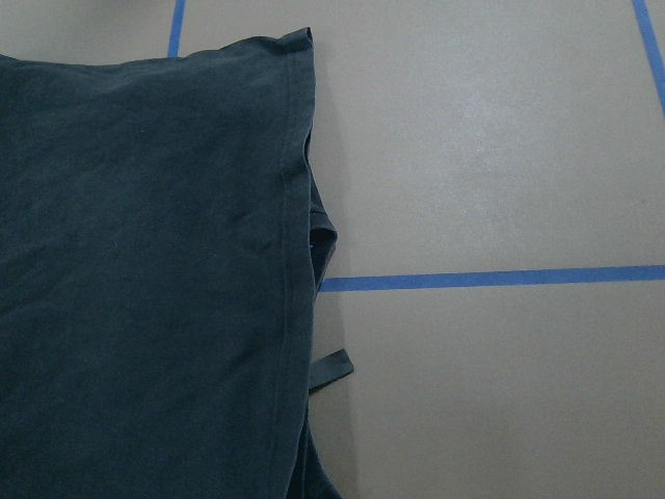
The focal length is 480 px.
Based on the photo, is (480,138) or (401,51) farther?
(401,51)

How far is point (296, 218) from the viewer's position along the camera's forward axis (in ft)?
1.157

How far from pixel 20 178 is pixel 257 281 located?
23.2 cm

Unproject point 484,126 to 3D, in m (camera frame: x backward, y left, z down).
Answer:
(-0.369, -0.116, -0.093)

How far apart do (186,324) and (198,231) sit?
71mm

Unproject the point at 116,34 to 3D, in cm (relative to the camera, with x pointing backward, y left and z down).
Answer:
(-45.3, 20.5, -20.1)

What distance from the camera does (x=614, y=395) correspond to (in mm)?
291

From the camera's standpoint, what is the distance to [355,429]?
302 mm

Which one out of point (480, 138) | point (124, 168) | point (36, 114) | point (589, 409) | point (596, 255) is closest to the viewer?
point (589, 409)

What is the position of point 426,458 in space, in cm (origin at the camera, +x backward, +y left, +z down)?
(-29.1, -5.6, 12.8)

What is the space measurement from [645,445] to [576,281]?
104 millimetres

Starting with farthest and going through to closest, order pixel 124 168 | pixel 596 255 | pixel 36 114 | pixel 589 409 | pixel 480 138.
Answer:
pixel 36 114, pixel 124 168, pixel 480 138, pixel 596 255, pixel 589 409

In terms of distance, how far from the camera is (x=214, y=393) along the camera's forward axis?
315mm

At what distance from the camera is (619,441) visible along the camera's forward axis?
28.2 centimetres

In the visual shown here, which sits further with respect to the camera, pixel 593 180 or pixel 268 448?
pixel 593 180

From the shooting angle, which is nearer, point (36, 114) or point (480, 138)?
point (480, 138)

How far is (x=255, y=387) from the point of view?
0.314 metres

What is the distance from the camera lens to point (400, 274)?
1.096 feet

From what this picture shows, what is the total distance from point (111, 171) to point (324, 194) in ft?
0.586

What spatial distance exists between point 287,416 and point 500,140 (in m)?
0.250

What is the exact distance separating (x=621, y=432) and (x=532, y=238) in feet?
0.427

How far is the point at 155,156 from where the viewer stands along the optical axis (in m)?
0.393

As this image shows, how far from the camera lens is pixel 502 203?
1.130 ft
